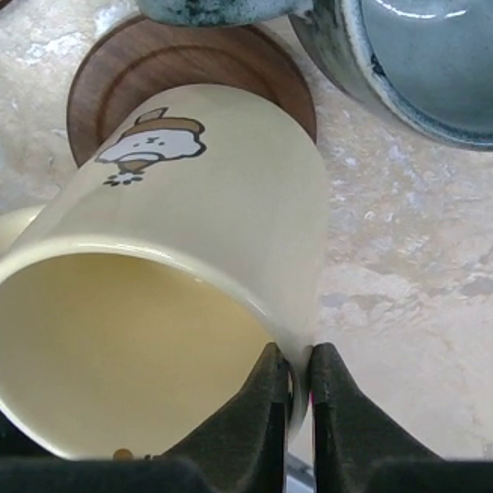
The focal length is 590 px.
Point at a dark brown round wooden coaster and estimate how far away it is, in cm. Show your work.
Position in the image: (142, 56)
Edges: (69, 95), (297, 70)
Span in the image = sqrt((297 - 69)^2 + (95 - 70)^2) = 229 px
True span: about 7.9 cm
Distance from the camera = focal length * true span / span in the image = 590 * 7.9 / 229 = 20.4 cm
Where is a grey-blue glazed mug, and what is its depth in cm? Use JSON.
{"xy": [492, 33], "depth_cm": 18.8}
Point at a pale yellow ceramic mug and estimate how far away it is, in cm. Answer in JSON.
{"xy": [125, 308], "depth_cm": 18.1}
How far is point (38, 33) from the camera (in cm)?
19.5
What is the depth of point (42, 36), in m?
0.20
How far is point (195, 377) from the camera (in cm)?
17.8
